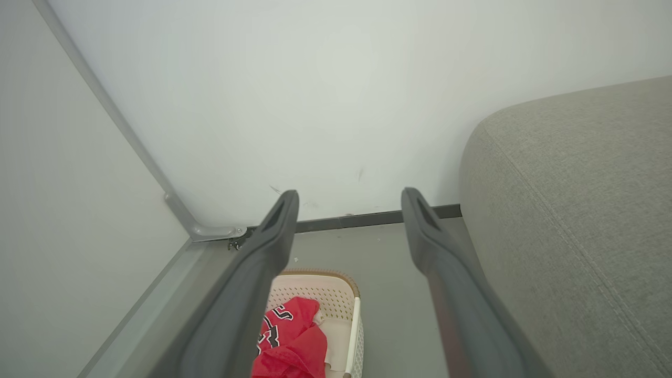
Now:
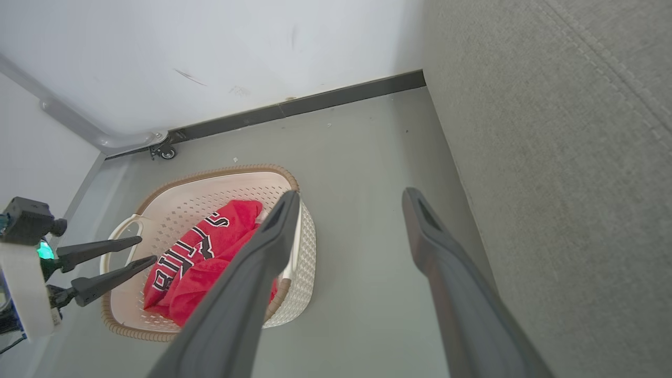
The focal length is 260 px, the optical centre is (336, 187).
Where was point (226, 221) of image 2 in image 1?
[289, 315]
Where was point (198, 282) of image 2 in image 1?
[265, 366]
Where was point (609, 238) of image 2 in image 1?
[587, 355]
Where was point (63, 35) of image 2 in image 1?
[201, 156]
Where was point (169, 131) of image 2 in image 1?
[247, 228]
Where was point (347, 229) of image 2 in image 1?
[392, 340]
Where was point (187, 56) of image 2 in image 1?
[280, 179]
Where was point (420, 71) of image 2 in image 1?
[458, 205]
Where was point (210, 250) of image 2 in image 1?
[277, 339]
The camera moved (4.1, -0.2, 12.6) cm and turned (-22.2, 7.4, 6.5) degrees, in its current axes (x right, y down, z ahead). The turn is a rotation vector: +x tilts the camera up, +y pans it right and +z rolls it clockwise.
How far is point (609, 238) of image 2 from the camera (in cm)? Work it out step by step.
Match in image 1: (587, 355)
Lens distortion: too large to triangulate
Estimated depth ≈ 12.8 cm
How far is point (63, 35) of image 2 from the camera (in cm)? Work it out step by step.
Match in image 1: (201, 156)
Lens distortion: too large to triangulate
Estimated depth ≈ 46.7 cm
